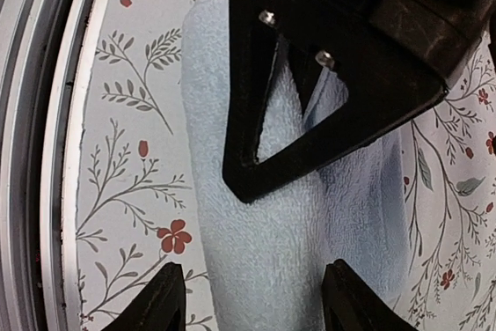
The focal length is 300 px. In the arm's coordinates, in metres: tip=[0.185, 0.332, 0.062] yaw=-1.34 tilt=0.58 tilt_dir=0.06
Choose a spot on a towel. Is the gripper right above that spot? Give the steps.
Towel: pixel (269, 247)
Going straight down, the gripper lands at: (252, 269)
Gap right in the image: about 0.006 m
Gap up in the image: about 0.009 m
Image right, in the arm's axes = (cos(yaw), sin(yaw)) = (cos(-1.34), sin(-1.34)) = (0.229, -0.973)
Image up, in the arm's axes = (-sin(yaw), cos(yaw)) = (0.973, 0.229)
Move = gap right * image right + gap up * image up = 0.006 * (0.229, -0.973) + 0.009 * (0.973, 0.229) = (0.010, -0.004) m
Goal = tip + move = (0.185, 0.332) + (0.010, -0.004) = (0.195, 0.328) m
Distance to move = sqrt(0.010^2 + (-0.004)^2) = 0.011 m
Lined up (within 0.02 m)? 0.011 < 0.02, so yes
